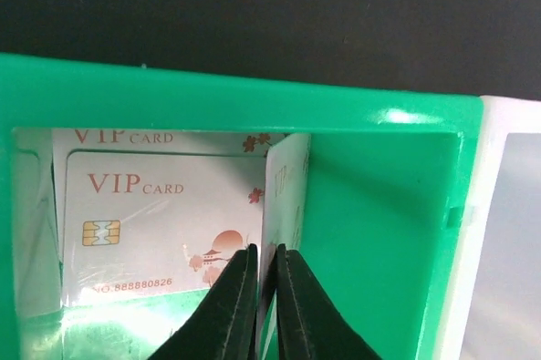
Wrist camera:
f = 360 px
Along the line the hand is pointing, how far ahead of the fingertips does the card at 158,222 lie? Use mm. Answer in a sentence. Depth-wise, along the approach, the card at 158,222 lies in front of the fingers by 32 mm.
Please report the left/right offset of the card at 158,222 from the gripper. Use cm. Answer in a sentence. The lateral move that lines the hand up with the card at 158,222 is 4.0 cm left.
